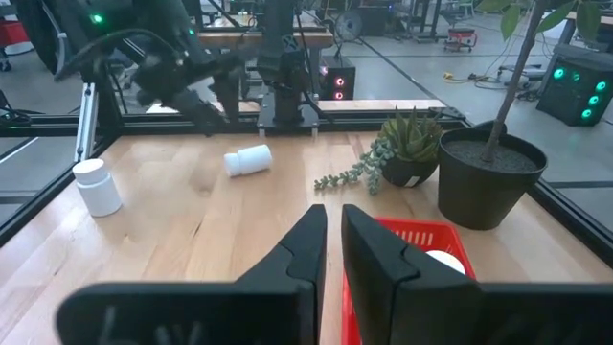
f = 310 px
[request] Which vertical edge of the frame is not the closest one to the bottle cap seen at (x=90, y=172), left or right?
[reply] right
[request] If this photo were flipped top-to-bottom, on which side would the bottle cap seen at (x=90, y=172) appear, left or right?
[reply] left
